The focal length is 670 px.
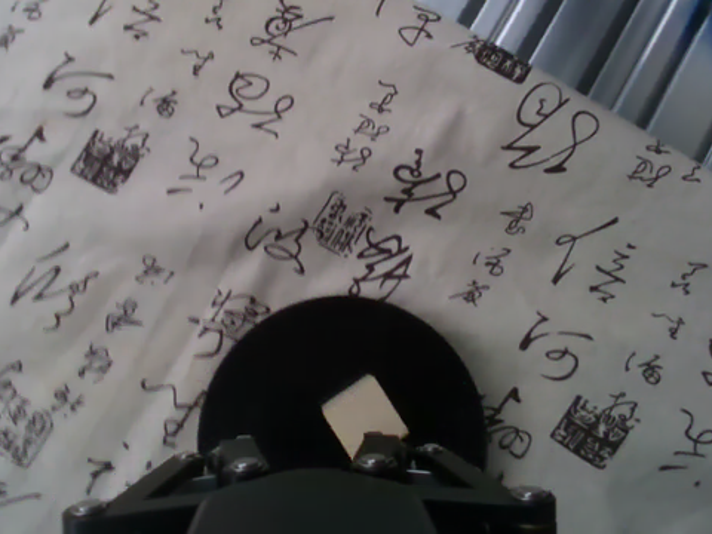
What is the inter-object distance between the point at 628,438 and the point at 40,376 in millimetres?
313

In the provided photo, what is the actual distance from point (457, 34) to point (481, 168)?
0.07 meters

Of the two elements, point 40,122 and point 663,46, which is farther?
point 663,46

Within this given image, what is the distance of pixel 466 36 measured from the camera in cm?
37.3

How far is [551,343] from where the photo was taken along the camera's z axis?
0.37m

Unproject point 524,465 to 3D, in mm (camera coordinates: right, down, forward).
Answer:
(89, 105, 362)

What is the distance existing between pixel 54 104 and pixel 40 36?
41 mm

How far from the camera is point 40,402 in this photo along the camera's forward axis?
0.35 metres

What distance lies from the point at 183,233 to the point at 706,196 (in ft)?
0.94

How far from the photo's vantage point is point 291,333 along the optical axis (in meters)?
0.35

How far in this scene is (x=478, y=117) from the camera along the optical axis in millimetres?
371

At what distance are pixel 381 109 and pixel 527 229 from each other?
10.5 cm

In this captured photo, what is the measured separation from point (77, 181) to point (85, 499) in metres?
0.17

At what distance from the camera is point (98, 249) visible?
36.3 cm

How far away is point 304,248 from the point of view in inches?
14.55

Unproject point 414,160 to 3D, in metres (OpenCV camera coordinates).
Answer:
(0.032, -0.058, 0.369)

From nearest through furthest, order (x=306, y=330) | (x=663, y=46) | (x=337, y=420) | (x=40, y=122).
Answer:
(x=337, y=420) → (x=306, y=330) → (x=40, y=122) → (x=663, y=46)

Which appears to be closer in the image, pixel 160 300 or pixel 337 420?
pixel 337 420

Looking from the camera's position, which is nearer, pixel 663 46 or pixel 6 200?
pixel 6 200

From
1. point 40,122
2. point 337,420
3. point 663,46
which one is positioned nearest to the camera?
point 337,420

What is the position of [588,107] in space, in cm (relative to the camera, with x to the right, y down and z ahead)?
(12.5, -8.6, 37.0)

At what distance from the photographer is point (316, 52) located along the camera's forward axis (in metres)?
0.38

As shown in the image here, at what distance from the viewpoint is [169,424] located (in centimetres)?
35.4
